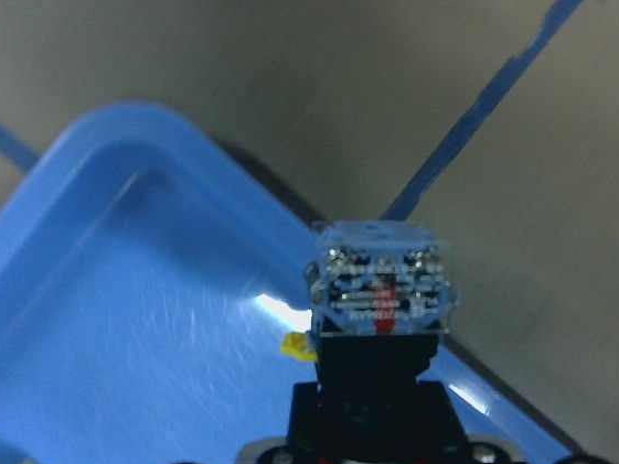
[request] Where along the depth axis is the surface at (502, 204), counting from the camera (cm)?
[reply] It's roughly 25.3 cm from the lens.
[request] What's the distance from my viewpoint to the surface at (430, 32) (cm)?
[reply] About 24.3 cm.
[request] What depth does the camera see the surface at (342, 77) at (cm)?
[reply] Maybe 24.2 cm.
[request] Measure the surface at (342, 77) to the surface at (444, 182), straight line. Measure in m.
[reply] Roughly 0.071 m.
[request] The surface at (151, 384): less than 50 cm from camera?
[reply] yes
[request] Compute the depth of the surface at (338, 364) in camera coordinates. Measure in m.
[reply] Estimated at 0.134 m.
